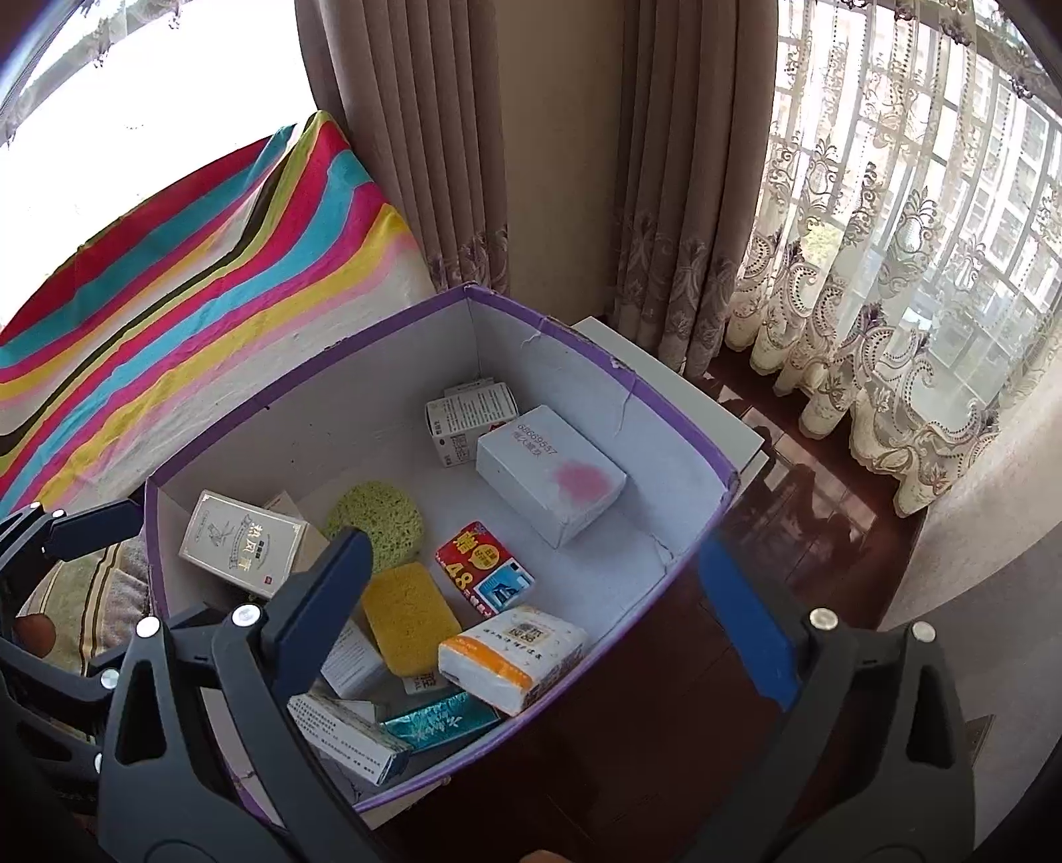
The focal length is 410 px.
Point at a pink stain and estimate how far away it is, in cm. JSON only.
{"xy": [589, 482], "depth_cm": 27.5}
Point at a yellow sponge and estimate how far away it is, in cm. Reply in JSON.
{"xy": [409, 618], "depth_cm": 20.8}
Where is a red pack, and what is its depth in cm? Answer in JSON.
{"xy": [485, 565], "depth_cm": 24.4}
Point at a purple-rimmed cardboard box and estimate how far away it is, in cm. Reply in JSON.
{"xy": [671, 425], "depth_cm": 22.3}
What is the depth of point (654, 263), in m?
0.84
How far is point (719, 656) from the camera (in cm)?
58.8
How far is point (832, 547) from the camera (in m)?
0.69
